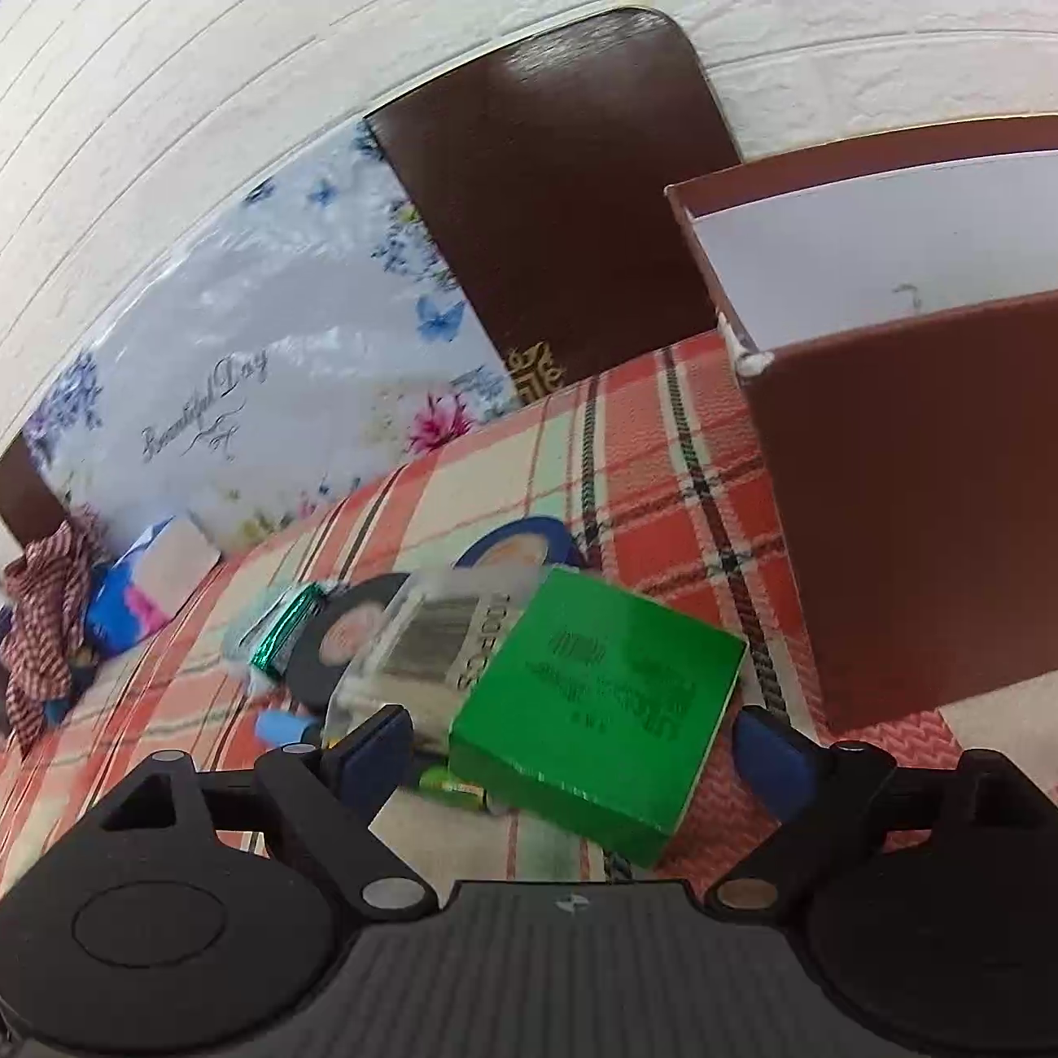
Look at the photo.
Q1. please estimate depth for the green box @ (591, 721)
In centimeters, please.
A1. 14.6 cm

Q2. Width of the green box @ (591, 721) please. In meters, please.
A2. 0.060 m

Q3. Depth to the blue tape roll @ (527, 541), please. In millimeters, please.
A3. 246 mm

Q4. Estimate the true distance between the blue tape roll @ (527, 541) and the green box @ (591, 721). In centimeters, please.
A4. 11.4 cm

